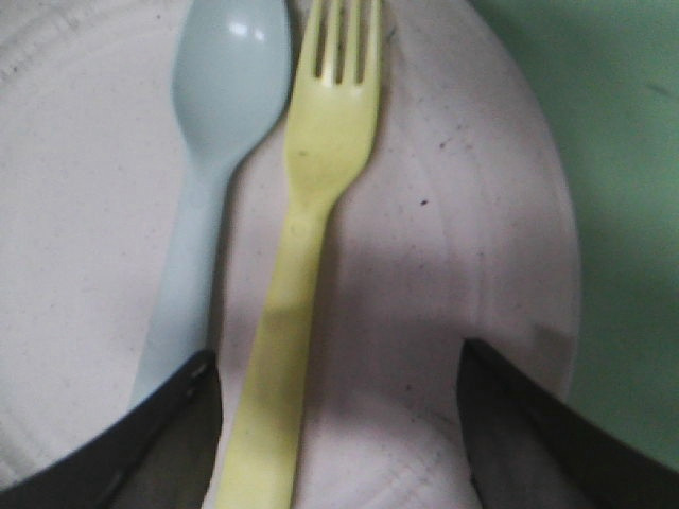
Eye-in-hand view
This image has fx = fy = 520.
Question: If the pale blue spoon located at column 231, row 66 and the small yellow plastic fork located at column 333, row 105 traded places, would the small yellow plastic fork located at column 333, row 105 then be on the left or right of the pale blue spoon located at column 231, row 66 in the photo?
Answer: Left

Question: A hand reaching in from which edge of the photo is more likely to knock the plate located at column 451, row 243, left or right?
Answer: Right

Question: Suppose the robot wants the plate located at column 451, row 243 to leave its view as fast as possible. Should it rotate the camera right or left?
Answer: Left

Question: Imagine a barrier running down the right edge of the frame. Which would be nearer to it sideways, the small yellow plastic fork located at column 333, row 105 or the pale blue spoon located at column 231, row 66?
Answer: The small yellow plastic fork

